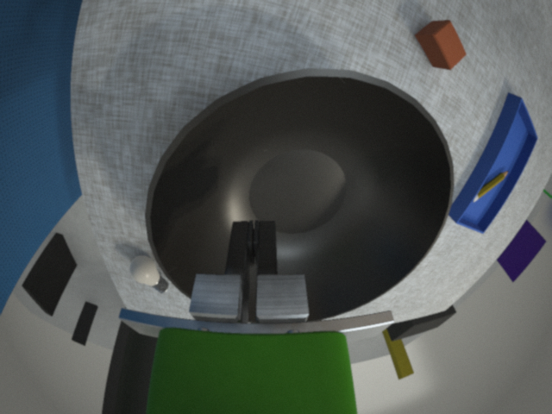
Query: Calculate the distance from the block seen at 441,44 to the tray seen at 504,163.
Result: Just about 8.7 inches.
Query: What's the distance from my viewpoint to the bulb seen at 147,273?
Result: I'd estimate 7.3 inches.
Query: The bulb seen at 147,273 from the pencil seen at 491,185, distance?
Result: Around 16.4 inches.
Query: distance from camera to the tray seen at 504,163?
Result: Somewhere near 6.8 inches.
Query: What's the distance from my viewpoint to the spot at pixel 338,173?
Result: The depth is 6.4 inches.
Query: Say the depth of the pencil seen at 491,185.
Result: I'd say 7.1 inches.
